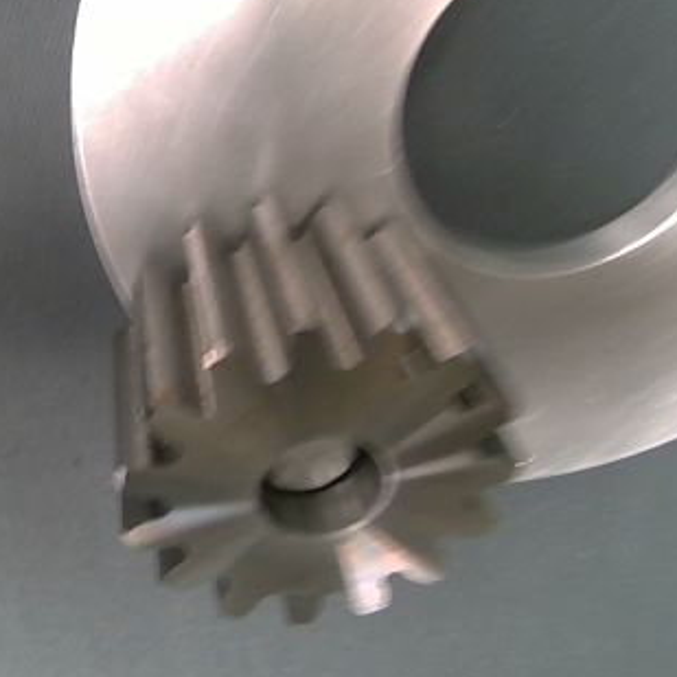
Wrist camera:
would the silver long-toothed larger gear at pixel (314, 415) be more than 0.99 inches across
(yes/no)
Yes

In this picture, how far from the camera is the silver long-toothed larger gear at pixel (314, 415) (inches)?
3.9 inches

